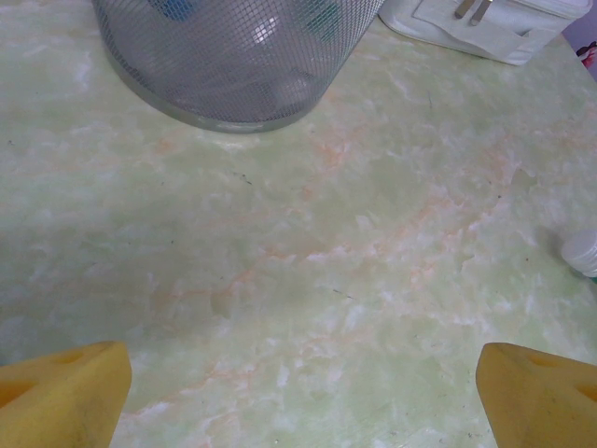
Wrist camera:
The spot at (504, 226): more than 60 centimetres from the lens or not? Return a boolean.
False
Depth-wise, how much farther is the case at (485, 23) than the spot at (74, 273) (centimetres)?
18.7
Estimate the true distance between the spot at (124, 157) and the spot at (394, 370). [centimetres]
26.0
From where this photo was taken, how far away is the spot at (90, 62) (centimetres)?
29.5
Between the spot at (345, 141) and the spot at (394, 370), what's closest to the camera?
spot at (394, 370)
what depth is the spot at (172, 144) at
[centimetres]
29.1
